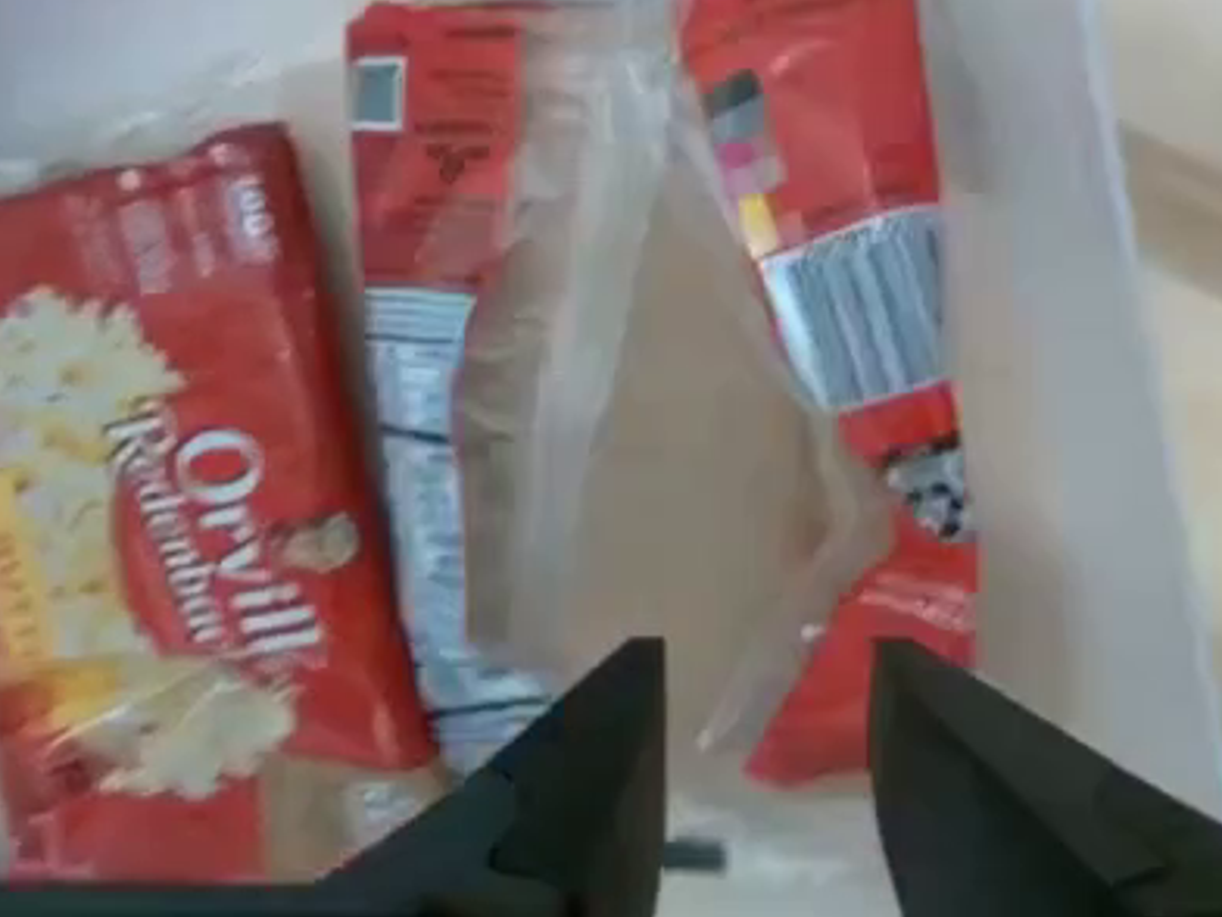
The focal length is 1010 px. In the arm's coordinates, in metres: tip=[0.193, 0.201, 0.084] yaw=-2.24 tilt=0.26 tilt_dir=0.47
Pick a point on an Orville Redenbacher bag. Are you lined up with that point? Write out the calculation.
Orville Redenbacher bag: at (138, 538)
Spot straight below the gripper: (835, 495)
Error right in the picture: about -0.139 m
Error up in the picture: about -0.012 m
Picture right, in the arm's axes = (cos(yaw), sin(yaw)) = (cos(-2.24), sin(-2.24)) = (-0.620, -0.784)
Picture up, in the arm's axes = (-sin(yaw), cos(yaw)) = (0.784, -0.620)
Move = error right * picture right + error up * picture up = -0.139 * (-0.620, -0.784) + (-0.012) * (0.784, -0.620) = (0.077, 0.116) m
Target = tip + move = (0.193, 0.201) + (0.077, 0.116) = (0.270, 0.317) m
Distance to move = sqrt(0.077^2 + 0.116^2) = 0.139 m
Lined up (within 0.02 m)? 0.139 >= 0.02, so no
